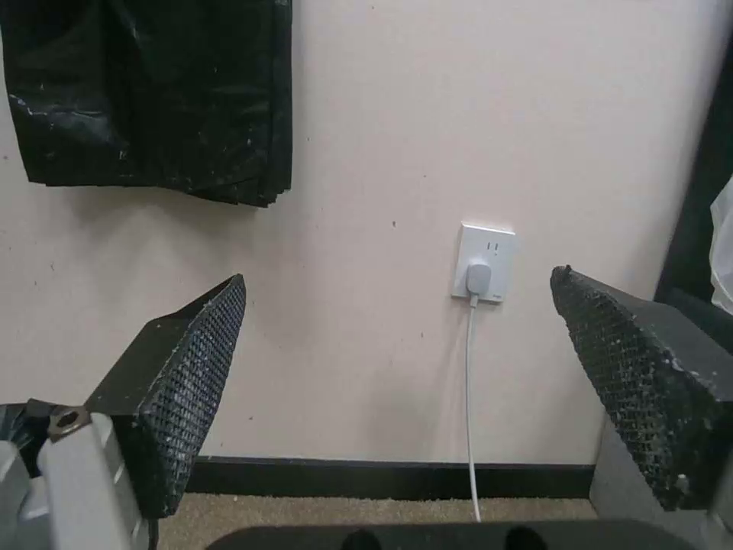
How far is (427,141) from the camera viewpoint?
1.736ft

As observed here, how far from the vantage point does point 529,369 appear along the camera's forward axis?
0.64 m

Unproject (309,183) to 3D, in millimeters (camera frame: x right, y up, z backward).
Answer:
(-83, 102, -533)

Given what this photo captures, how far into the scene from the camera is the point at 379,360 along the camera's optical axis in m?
0.62

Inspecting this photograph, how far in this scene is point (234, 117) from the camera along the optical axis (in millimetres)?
425

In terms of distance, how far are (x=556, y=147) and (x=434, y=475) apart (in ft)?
1.50

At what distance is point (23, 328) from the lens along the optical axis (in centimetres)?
54.4

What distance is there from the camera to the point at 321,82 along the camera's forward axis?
1.628 feet

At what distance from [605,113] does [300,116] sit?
0.44 meters

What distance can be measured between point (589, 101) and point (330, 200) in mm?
392

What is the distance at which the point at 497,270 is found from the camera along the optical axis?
0.59m

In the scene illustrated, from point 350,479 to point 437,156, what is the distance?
43.1 cm

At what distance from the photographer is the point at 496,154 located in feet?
1.78

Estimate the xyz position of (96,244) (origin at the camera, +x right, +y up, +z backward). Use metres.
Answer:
(-0.390, 0.036, -0.527)

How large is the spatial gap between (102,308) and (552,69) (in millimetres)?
707

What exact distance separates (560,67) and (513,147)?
0.10 metres

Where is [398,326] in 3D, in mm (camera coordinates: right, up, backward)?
(50, -59, -603)

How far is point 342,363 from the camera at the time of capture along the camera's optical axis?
61.2 centimetres
